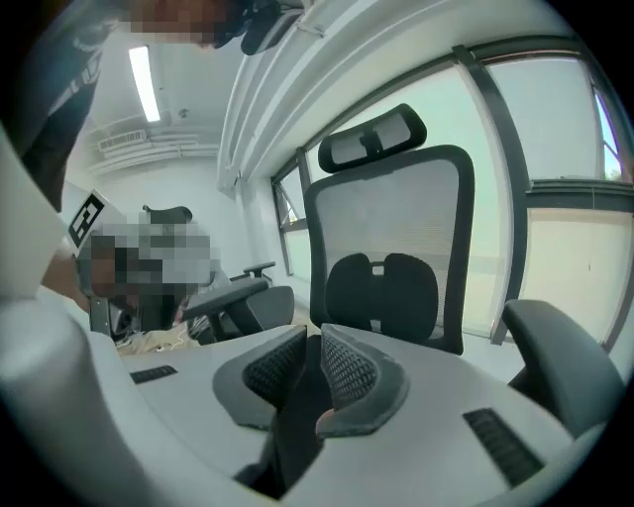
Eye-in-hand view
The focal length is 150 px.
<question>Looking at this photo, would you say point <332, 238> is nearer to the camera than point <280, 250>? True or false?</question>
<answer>True</answer>
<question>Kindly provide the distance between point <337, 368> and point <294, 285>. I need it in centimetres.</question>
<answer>Roughly 244 cm</answer>
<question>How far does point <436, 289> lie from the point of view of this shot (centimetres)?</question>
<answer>Roughly 29 cm</answer>
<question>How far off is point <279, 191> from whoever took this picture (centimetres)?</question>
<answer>Roughly 229 cm</answer>
